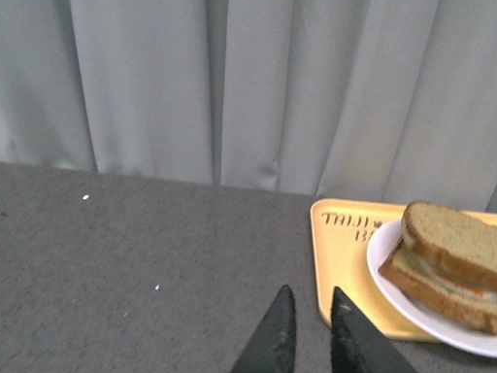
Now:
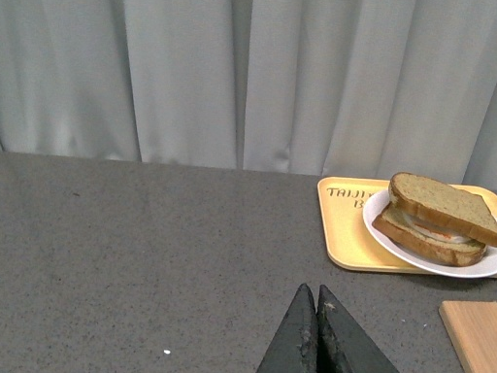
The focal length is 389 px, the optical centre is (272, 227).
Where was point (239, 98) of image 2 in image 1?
[216, 98]
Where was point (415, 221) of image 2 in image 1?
[436, 271]
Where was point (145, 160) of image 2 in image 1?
[101, 170]
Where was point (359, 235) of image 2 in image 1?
[361, 282]
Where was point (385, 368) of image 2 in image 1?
on the gripper
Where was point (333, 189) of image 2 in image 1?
[330, 215]
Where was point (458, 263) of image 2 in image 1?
[493, 331]
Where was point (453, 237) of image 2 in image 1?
[487, 294]
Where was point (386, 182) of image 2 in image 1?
[397, 208]
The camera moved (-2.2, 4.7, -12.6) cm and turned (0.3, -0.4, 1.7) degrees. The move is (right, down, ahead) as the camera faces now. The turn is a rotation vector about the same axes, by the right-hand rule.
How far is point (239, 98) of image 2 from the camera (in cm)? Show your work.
In image 1: (216, 98)
Lens distortion: small
Without the rotation = (216, 98) rotated by (-0.3, 0.4, -1.7) degrees = (215, 102)
Shift in x = 215 - 239 = -24 px
Pixels from centre = 215 - 272 = -57 px
Depth = (focal length * move right - pixels from centre * move ahead) / shift = (389 * (-2.2) - (-57) * (-12.6)) / (-24) = (-855.8 - 718.2) / (-24) = -1574 / (-24) = 65.6 cm
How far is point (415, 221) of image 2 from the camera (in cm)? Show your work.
In image 1: (436, 271)
Lens distortion: small
Without the rotation = (436, 271) rotated by (-0.3, 0.4, -1.7) degrees = (441, 268)
Shift in y = 268 - 221 = 47 px
Pixels from centre = 268 - 227 = 41 px
Depth = (focal length * move down - pixels from centre * move ahead) / shift = (389 * 4.7 - 41 * (-12.6)) / 47 = (1828.3 - (-516.6)) / 47 = 2344.9 / 47 = 49.9 cm
